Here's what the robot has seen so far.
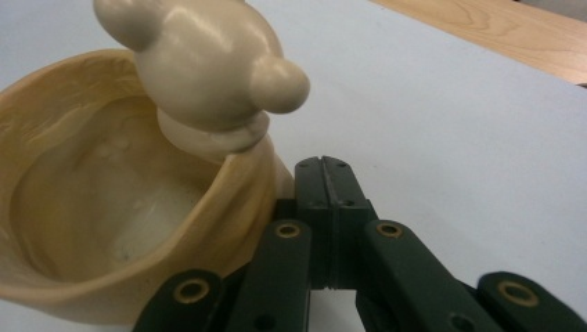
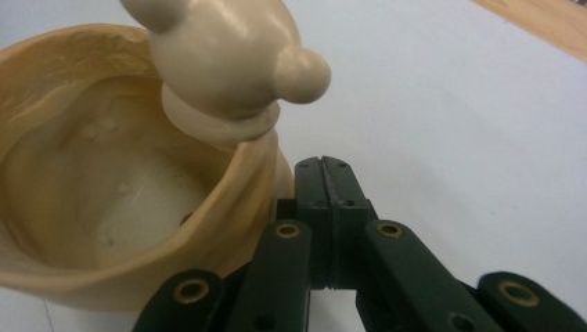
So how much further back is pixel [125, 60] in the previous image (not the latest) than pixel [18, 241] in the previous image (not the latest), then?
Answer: 2.1 cm
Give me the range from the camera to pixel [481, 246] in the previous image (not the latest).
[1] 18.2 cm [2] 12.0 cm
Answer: [2] 12.0 cm
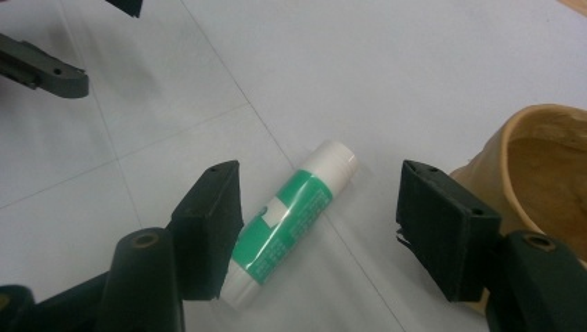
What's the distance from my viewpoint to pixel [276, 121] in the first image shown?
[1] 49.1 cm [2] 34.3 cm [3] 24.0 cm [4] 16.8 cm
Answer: [4] 16.8 cm
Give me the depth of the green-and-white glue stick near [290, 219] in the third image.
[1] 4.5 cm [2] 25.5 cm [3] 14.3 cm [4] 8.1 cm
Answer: [3] 14.3 cm
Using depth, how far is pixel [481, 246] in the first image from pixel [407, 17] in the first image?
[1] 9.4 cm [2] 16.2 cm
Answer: [2] 16.2 cm
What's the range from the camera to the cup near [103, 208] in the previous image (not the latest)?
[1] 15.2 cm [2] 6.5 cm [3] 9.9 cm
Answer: [3] 9.9 cm
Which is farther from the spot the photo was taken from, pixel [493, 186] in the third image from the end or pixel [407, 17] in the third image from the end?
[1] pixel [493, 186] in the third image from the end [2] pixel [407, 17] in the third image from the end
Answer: [2] pixel [407, 17] in the third image from the end
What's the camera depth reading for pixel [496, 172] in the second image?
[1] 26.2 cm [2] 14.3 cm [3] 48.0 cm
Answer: [2] 14.3 cm
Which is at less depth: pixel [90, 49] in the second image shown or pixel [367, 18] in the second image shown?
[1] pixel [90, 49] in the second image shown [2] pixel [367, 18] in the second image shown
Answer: [1] pixel [90, 49] in the second image shown
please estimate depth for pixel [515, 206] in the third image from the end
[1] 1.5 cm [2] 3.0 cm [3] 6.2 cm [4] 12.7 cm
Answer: [4] 12.7 cm
